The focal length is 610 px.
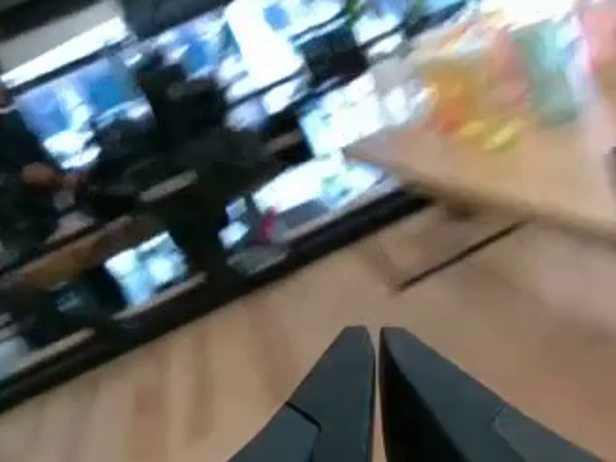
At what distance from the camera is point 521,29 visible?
0.379 m

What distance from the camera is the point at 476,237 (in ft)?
1.922

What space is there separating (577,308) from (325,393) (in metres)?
0.381

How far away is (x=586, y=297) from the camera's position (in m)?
0.417

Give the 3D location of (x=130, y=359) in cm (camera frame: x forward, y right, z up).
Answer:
(68.6, -19.8, -14.4)

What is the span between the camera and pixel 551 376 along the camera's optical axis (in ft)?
1.183

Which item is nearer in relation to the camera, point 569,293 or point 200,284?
point 569,293

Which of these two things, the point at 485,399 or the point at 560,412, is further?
the point at 560,412

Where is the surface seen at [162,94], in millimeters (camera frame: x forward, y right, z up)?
(577, -134, 126)

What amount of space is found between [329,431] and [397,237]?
24.50 inches

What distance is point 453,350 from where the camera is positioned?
0.429 metres

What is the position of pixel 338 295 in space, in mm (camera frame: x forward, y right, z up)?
(599, 31, -64)

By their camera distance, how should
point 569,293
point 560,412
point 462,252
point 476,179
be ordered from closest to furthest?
point 476,179 < point 560,412 < point 569,293 < point 462,252

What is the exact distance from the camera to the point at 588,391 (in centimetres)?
33.5

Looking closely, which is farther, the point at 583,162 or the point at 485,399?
the point at 583,162

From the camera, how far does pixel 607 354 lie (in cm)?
35.6

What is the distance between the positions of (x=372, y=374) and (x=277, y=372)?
1.444 ft

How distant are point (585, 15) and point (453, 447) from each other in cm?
38.2

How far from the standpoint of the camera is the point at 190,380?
0.566 metres

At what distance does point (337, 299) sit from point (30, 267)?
367mm

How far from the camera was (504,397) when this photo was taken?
36.2cm

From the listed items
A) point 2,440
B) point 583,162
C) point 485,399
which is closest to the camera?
point 485,399

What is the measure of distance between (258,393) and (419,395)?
0.434 metres
